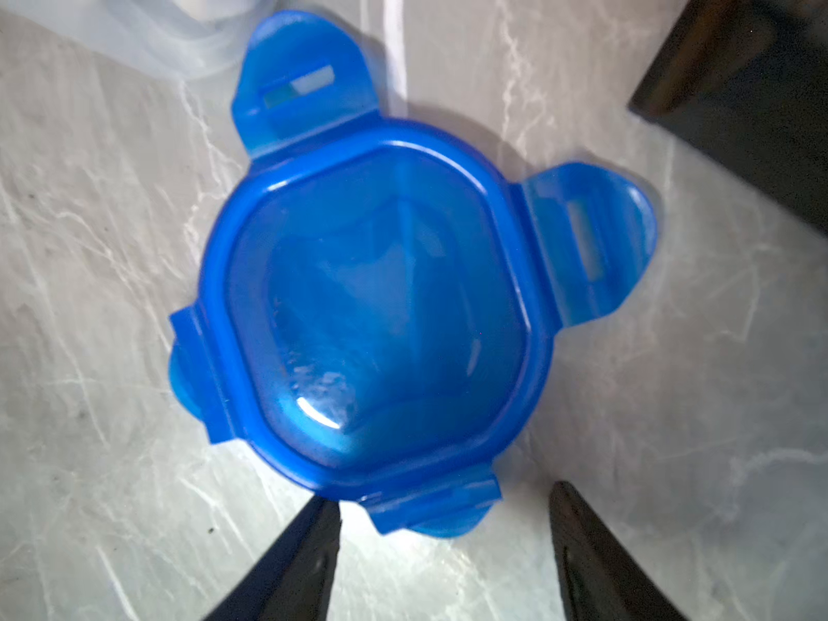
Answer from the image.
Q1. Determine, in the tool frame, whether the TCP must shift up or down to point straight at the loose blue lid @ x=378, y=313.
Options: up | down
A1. up

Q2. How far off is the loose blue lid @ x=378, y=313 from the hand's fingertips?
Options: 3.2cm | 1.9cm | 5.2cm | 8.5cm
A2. 5.2cm

